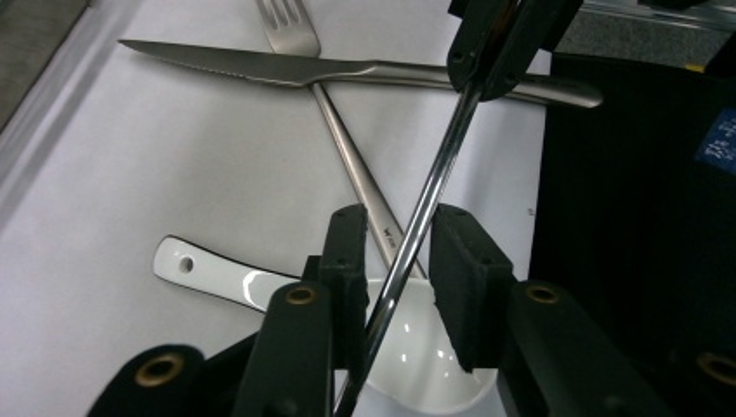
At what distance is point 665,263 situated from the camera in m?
0.20

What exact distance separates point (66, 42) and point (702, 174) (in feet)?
1.13

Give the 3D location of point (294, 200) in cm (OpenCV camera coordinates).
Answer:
(-3.2, -0.3, 16.3)

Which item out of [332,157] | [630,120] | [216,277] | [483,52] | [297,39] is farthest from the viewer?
[630,120]

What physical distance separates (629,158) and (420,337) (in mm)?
190

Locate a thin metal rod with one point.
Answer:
(431, 186)

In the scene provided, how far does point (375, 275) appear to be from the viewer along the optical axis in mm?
150

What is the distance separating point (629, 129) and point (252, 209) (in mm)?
238

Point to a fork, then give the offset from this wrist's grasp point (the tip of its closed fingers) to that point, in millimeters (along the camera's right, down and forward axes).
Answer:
(348, 157), offset (-18, -30, 52)

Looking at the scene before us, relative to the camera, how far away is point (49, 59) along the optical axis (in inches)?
7.32

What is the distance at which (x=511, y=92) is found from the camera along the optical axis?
0.575 ft

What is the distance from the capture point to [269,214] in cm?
16.1

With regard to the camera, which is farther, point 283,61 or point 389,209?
point 283,61

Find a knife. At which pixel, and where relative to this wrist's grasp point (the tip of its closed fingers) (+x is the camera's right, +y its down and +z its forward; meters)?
[261, 66], offset (-0.061, -0.076, 0.067)

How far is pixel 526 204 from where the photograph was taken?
16.0cm

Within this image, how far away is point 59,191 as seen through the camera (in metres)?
0.17

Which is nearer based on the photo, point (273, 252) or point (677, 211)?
point (273, 252)

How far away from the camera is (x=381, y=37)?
0.633ft

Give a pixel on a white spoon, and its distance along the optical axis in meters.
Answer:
(216, 278), 0.140 meters

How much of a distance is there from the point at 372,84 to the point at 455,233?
11.8cm

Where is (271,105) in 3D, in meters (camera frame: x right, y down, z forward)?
(-0.046, -0.049, 0.180)
